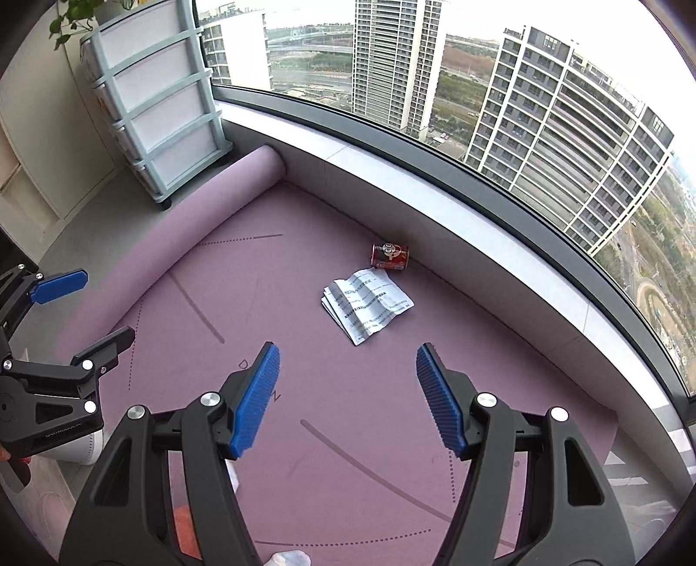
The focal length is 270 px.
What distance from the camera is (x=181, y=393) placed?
525 mm

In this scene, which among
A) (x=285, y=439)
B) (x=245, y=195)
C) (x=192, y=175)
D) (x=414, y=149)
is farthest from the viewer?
(x=192, y=175)

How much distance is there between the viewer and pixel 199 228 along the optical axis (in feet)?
2.23

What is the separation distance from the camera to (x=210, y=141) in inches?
32.97

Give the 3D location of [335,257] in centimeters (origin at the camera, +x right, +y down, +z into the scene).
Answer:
(-3.5, -6.3, 71.6)

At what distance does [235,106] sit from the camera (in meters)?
0.90

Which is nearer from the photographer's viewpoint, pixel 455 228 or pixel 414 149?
pixel 455 228

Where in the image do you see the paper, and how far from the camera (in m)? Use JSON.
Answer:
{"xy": [368, 302], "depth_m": 0.640}

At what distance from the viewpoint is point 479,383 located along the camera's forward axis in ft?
1.81

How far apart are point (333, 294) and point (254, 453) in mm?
426

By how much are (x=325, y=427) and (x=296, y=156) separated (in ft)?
2.42

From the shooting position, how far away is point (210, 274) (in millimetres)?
689

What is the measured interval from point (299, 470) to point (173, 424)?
0.54m

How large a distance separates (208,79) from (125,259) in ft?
2.14

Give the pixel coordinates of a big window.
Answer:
(478,209)

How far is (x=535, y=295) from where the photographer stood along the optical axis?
1.580ft

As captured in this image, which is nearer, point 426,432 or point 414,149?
point 426,432

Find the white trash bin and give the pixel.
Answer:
(80, 446)

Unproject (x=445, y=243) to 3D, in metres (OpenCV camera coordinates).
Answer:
(0.227, -0.087, 0.589)

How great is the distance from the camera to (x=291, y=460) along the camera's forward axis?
470mm

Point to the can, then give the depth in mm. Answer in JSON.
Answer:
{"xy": [390, 257], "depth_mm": 653}
